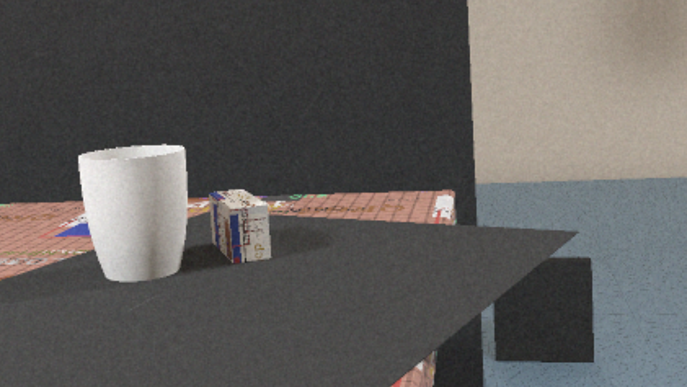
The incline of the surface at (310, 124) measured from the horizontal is 90°.
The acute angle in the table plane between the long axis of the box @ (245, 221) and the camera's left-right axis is 70°.
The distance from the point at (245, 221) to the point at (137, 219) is 6.4 cm.
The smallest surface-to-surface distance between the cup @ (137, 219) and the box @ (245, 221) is 2.2 cm.
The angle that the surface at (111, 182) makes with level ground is 89°.
